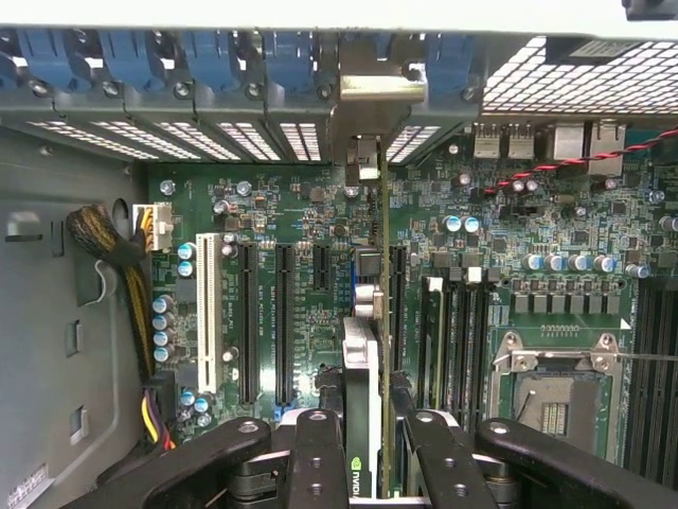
From where this photo was taken, how far away is the surface at column 480, row 293?
(1) 5 inches (2) 9 inches (3) 15 inches (4) 27 inches
Answer: 2
Check whether the distance from the camera to the green motherboard @ column 307, row 212 exceeds 20 inches.
(1) No (2) Yes
Answer: 1
What's the camera depth reading for the surface at column 148, row 165?
(1) 9 inches (2) 6 inches (3) 4 inches (4) 13 inches
Answer: 1
What is the distance between the surface at column 480, row 293 and the processor socket @ column 556, row 392, measured point to point?
(1) 3 inches (2) 5 inches
Answer: 1
From the camera, how far is the processor socket @ column 556, row 392?
(1) 19 inches (2) 38 inches (3) 77 inches (4) 9 inches
Answer: 4
For the log: distance between the green motherboard @ column 307, row 212 and the surface at column 348, row 44?
(1) 8 inches (2) 3 inches (3) 5 inches (4) 2 inches
Answer: 3
how far away is the surface at column 345, row 266 from the surface at column 535, row 270
(1) 4 inches (2) 3 inches
Answer: 1
